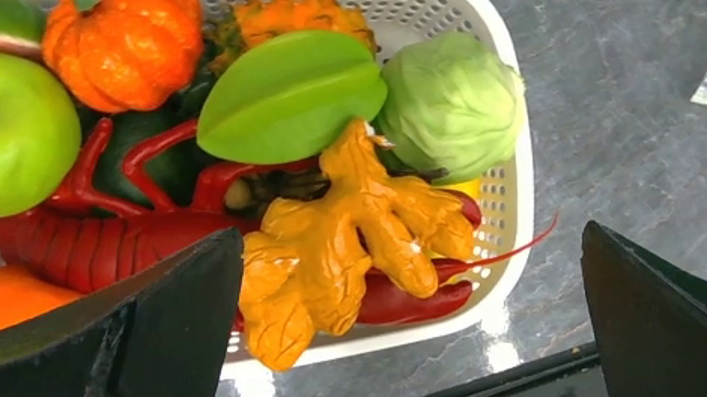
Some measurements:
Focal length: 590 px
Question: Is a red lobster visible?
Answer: yes

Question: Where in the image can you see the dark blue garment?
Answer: not in the image

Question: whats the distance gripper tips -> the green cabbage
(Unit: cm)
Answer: 17.4 centimeters

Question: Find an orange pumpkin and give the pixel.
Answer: (122, 35)

